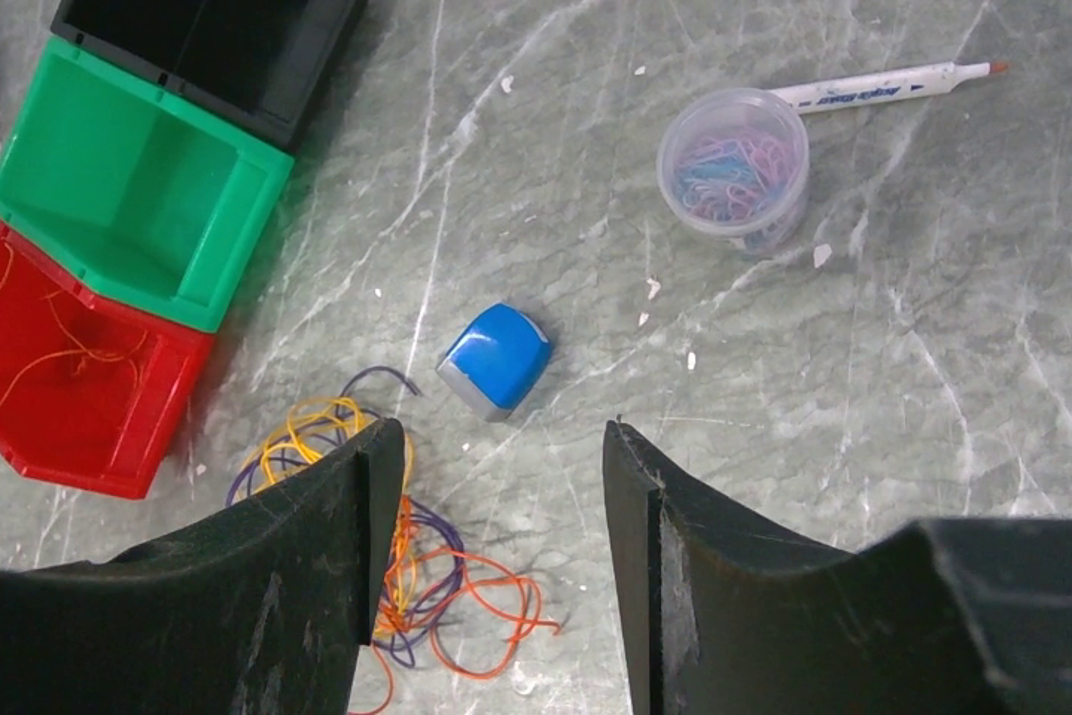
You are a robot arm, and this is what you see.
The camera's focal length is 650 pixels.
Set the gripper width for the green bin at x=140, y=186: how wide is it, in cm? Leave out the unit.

12.0

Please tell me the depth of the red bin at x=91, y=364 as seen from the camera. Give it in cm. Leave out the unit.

48.1

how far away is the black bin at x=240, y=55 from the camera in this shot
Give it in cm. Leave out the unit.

45.1

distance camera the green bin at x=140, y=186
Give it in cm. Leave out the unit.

47.7

